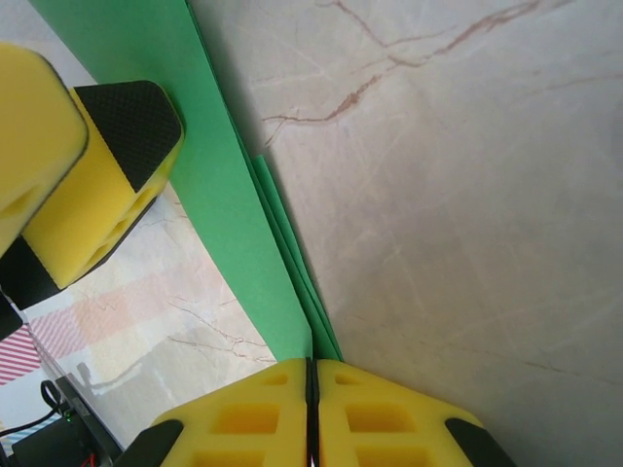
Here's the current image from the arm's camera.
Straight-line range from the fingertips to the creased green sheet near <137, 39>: 9.9cm.
